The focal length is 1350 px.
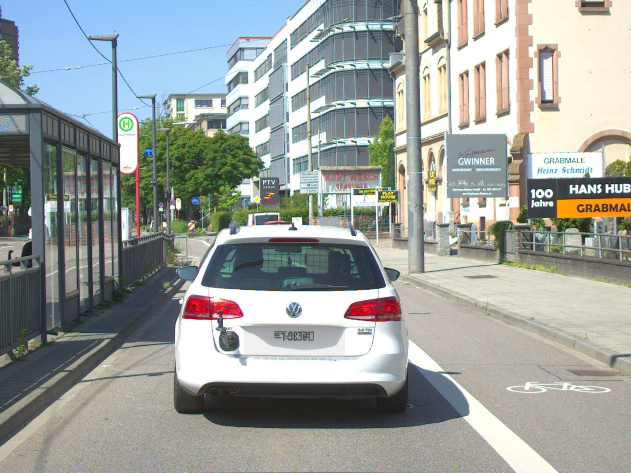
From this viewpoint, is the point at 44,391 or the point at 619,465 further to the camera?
the point at 44,391

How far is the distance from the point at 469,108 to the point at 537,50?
34.8 feet

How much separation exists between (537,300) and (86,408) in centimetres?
1304

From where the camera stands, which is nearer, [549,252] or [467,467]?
[467,467]

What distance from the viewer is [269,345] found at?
892 centimetres

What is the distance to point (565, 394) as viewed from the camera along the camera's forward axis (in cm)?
1165

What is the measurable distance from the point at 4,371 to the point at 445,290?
52.8 ft

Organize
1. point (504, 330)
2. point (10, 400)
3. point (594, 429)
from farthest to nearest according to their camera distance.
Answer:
point (504, 330) → point (10, 400) → point (594, 429)

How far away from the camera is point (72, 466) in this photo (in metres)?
8.24

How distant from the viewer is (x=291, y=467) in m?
8.26

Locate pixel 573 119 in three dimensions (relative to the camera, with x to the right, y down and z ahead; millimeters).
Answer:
(8987, -4065, 47242)

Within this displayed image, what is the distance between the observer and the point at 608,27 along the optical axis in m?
47.3

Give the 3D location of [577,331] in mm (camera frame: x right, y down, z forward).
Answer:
(3242, 1167, 16759)

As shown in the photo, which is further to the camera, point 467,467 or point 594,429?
point 594,429

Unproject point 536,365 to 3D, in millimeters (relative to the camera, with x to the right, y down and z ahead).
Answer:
(2293, 1332, 14042)

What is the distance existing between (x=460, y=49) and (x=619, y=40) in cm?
1292

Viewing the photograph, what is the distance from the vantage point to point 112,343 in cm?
1499

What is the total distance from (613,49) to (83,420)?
40.5 metres

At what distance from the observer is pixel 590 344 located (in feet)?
50.0

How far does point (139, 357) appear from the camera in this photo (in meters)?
14.6

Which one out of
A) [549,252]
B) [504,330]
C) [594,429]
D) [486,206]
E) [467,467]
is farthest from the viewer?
[486,206]

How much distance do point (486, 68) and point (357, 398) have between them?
46.5 m

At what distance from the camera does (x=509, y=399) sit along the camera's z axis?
11.3 metres
